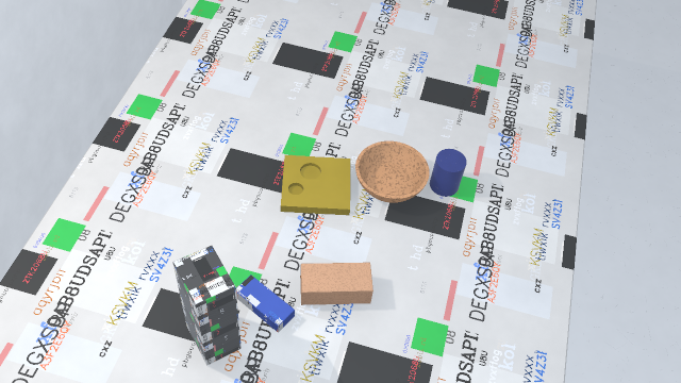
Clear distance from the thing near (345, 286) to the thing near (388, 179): 106 millimetres
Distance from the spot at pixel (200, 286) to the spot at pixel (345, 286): 214 millimetres
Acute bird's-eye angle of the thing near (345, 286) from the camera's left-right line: 4 deg
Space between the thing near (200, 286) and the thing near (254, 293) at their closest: 25 millimetres
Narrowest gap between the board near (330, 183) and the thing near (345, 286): 99 millimetres
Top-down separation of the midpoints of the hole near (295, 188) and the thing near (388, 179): 139 millimetres
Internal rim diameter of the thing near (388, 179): 97 millimetres
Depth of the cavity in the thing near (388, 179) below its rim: 29 millimetres
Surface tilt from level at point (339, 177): 0 deg
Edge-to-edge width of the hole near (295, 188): 22 millimetres
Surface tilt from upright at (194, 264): 90 deg
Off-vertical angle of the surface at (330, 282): 90 deg
